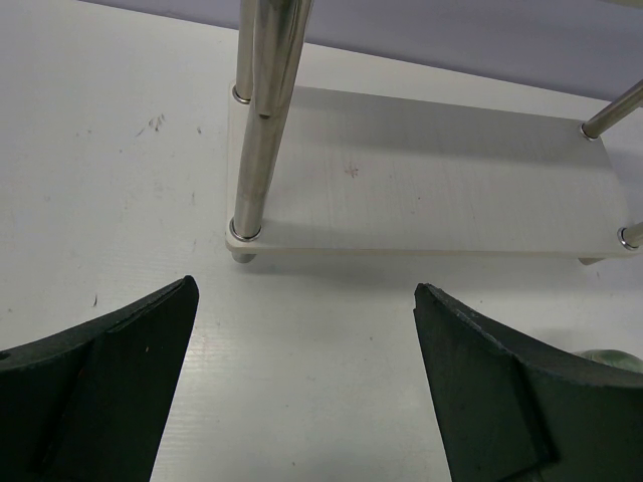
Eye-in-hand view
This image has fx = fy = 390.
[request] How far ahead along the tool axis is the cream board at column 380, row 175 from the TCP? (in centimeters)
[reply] Around 24.6 cm.
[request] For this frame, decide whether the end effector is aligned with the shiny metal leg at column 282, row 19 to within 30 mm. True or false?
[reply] False.
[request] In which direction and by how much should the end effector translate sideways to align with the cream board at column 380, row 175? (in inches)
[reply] Right by 2.7 in.
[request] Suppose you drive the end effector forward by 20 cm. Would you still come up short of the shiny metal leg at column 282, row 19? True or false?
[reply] False.
